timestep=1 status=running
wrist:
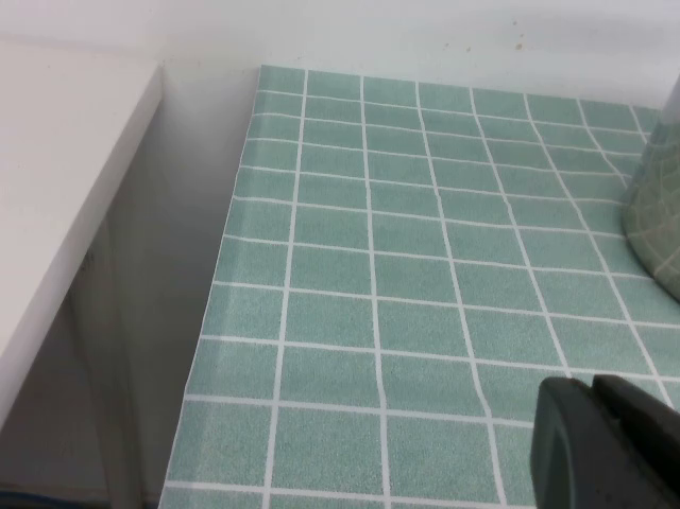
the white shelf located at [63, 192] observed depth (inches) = 17
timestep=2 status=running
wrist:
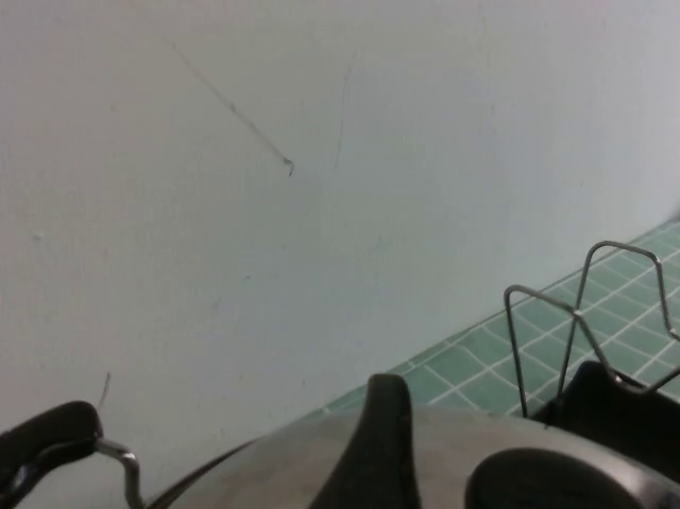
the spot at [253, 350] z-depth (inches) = 16
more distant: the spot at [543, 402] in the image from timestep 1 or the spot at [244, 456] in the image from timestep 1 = spot at [244, 456] in the image from timestep 1
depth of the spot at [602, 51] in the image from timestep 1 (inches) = 23
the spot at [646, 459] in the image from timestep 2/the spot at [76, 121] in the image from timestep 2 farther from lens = spot at [646, 459] in the image from timestep 2
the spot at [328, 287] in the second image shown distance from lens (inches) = 17
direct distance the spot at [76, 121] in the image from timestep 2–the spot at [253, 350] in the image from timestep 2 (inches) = 7
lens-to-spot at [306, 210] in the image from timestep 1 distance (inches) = 17
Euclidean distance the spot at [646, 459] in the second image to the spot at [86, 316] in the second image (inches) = 16
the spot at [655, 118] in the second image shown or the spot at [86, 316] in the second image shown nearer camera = spot at [86, 316] in the second image shown
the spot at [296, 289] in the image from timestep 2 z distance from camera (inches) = 16
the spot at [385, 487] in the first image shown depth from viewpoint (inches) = 11
